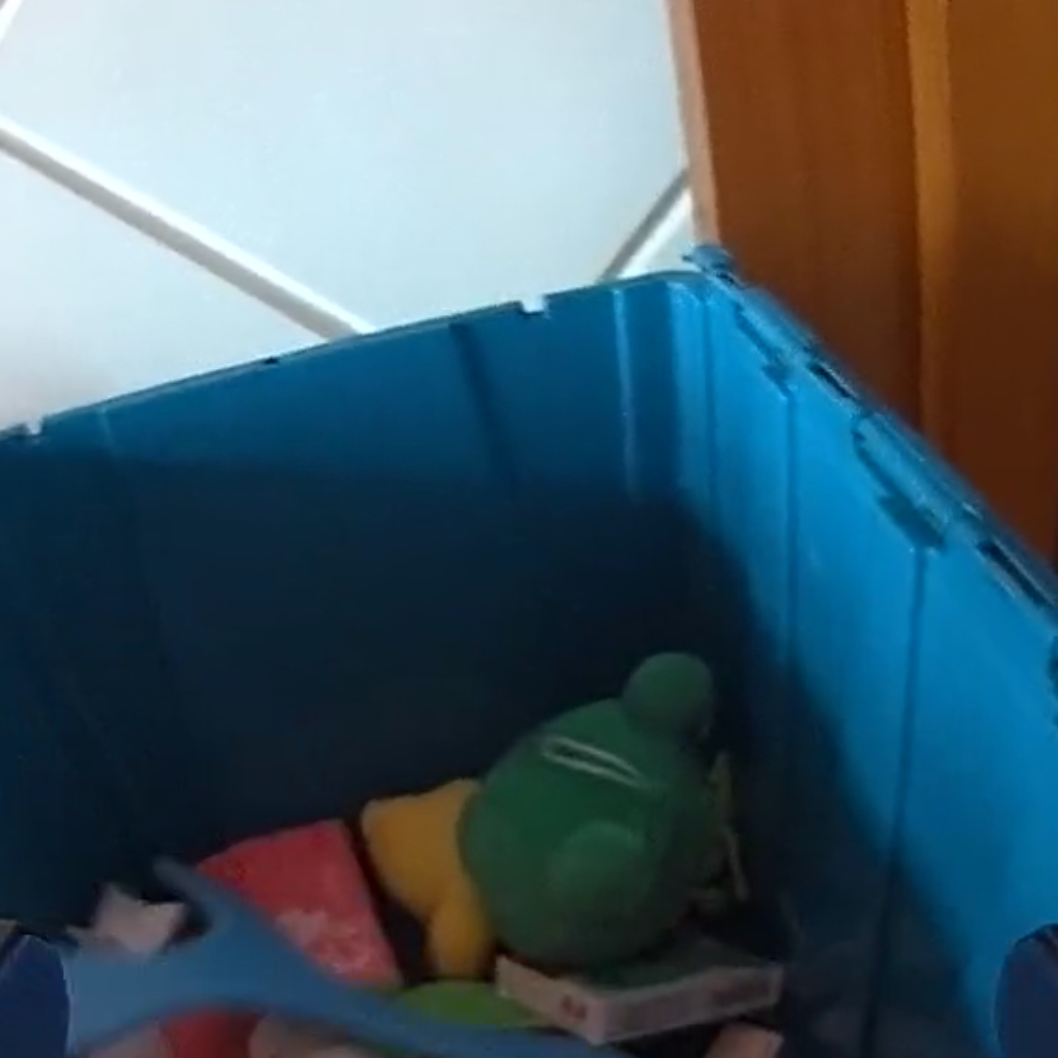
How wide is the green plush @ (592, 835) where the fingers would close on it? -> 11.6 cm
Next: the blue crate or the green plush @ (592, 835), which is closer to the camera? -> Going with the green plush.
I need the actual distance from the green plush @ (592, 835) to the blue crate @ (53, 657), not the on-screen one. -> 28.0 cm or so.
